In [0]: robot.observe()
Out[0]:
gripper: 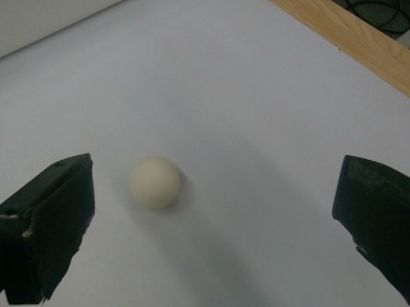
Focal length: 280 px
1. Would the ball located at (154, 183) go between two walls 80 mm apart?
yep
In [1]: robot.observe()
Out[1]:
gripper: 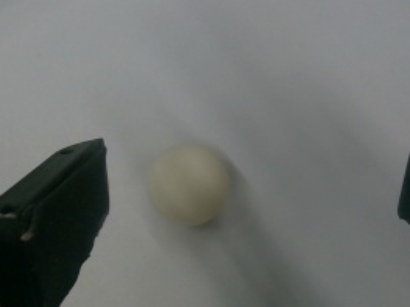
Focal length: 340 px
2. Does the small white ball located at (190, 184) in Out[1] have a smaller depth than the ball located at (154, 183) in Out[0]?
yep
